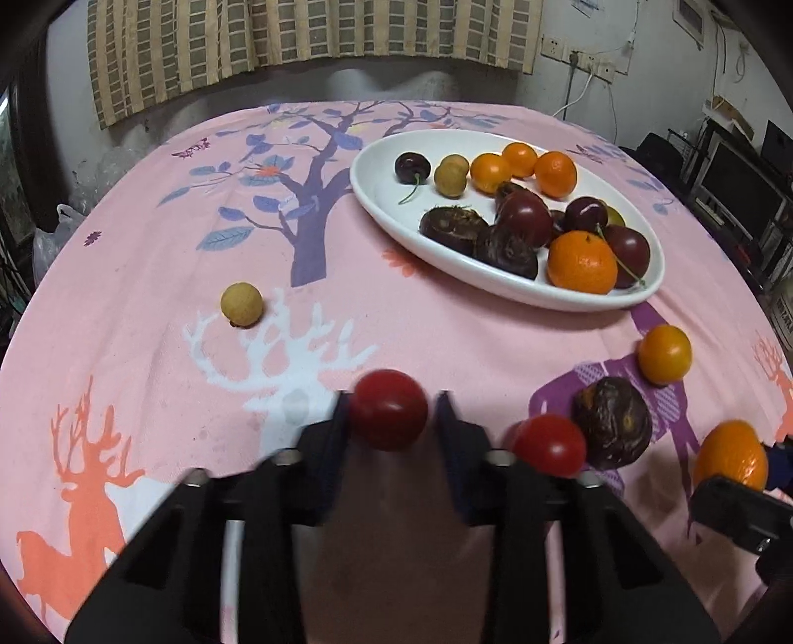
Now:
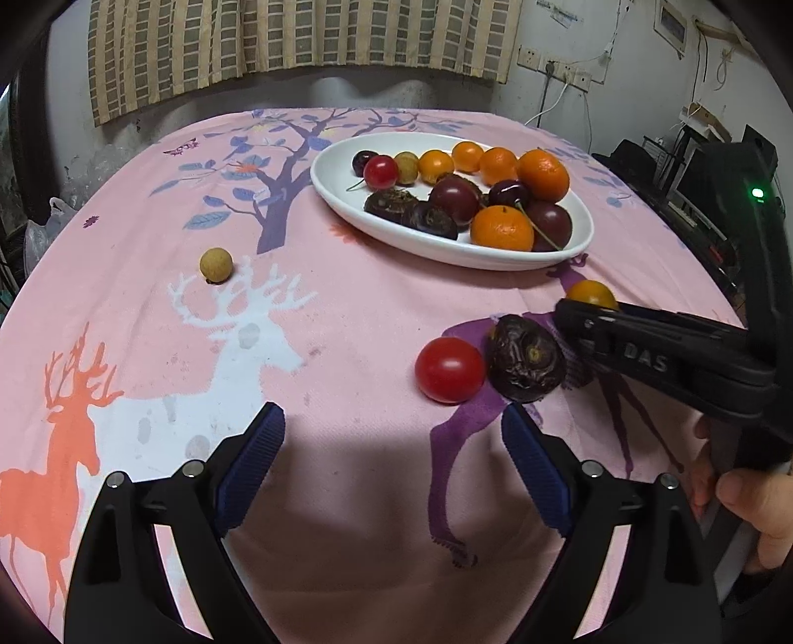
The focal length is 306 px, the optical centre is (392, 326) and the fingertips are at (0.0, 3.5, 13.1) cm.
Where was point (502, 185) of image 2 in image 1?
[579, 204]
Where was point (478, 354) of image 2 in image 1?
[581, 434]
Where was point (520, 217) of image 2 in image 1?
[604, 248]
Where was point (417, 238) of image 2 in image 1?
[498, 277]
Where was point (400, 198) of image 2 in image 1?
[465, 219]
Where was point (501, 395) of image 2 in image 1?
[590, 465]
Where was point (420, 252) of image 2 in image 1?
[500, 294]
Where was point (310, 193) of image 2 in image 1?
[349, 205]
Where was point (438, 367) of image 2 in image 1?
[543, 453]
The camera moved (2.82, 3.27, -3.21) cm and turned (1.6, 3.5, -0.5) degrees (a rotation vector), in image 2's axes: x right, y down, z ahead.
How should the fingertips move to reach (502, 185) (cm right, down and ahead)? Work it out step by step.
Match in image 1: (579, 204)
Lens distortion: too large to triangulate
Depth by eye ≈ 19.4 cm
Right of the camera ≈ 8.0 cm
Down from the camera ≈ -10.2 cm
From the fingertips = (right, down, depth) - fingertips = (8.0, -10.2, 19.4) - (0.0, 3.5, 13.1) = (8.0, -13.7, 6.3) cm
Would the fingertips close on that exact spot? no
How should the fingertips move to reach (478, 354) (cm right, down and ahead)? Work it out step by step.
Match in image 1: (581, 434)
Lens distortion: too large to triangulate
Depth by eye ≈ 13.1 cm
Right of the camera ≈ 3.8 cm
Down from the camera ≈ 1.3 cm
From the fingertips = (right, down, depth) - fingertips = (3.8, 1.3, 13.1) - (0.0, 3.5, 13.1) = (3.8, -2.2, 0.0) cm
Would the fingertips close on that exact spot? no
